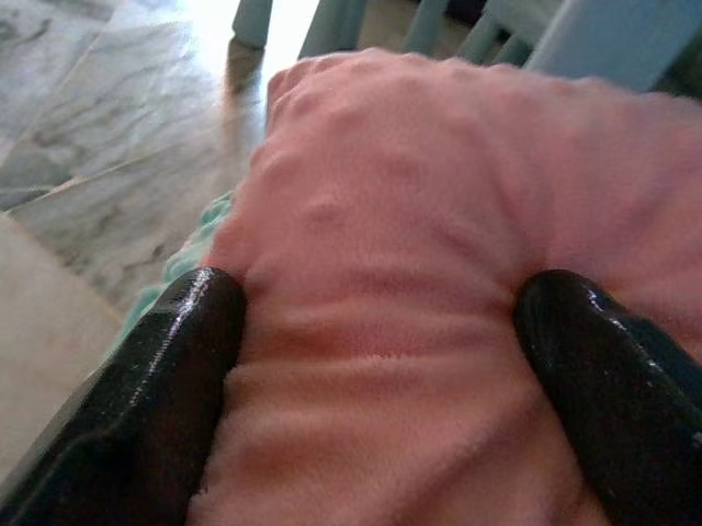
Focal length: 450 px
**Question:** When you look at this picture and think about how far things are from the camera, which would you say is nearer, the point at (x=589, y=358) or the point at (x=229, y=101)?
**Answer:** the point at (x=589, y=358)

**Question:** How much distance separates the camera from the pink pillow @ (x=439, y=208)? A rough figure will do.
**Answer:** 10 cm

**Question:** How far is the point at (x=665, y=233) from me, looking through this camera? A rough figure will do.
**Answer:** 10 cm

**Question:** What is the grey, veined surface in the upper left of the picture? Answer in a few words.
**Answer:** A marble-look tiled floor

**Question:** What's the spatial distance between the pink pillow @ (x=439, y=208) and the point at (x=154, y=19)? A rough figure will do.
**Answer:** 104 cm

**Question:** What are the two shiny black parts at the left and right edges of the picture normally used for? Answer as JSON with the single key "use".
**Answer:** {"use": "gripping objects"}

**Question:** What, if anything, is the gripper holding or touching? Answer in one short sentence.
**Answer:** The gripper is touching a soft, pink, plush fabric item.

